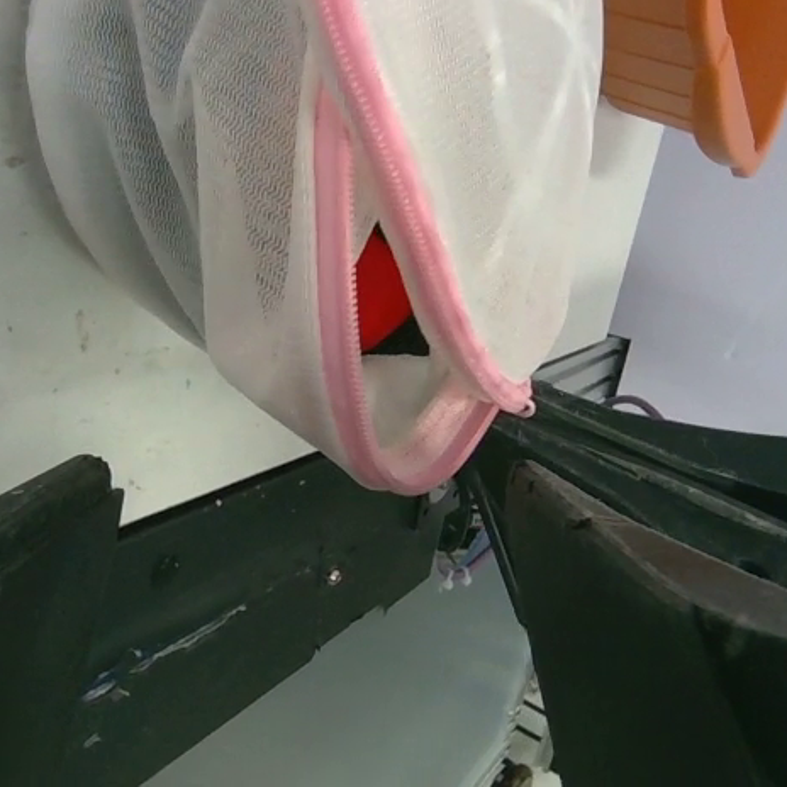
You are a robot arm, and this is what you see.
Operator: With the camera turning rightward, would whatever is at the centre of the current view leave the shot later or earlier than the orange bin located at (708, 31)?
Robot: earlier
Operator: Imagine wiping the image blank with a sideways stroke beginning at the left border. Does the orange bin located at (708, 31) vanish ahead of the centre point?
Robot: no
